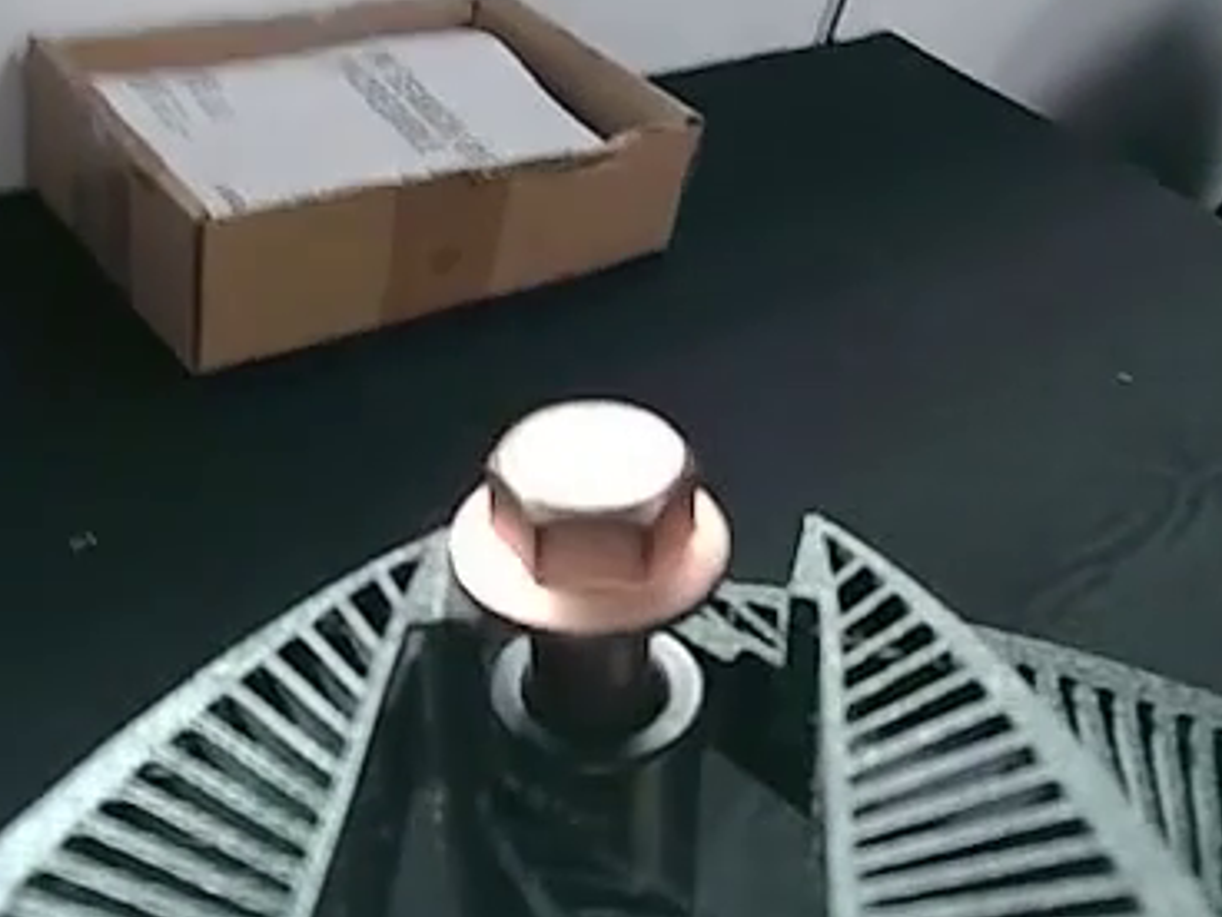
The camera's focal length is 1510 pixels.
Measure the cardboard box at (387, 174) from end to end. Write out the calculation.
Actual span ≈ 19.9 cm
Opposite edges: (54, 211), (697, 140)
Span in the image = √((697 − 54)² + (211 − 140)²) = 647 px
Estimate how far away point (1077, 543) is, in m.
0.431
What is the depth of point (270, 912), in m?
0.085
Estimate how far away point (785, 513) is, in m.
0.413
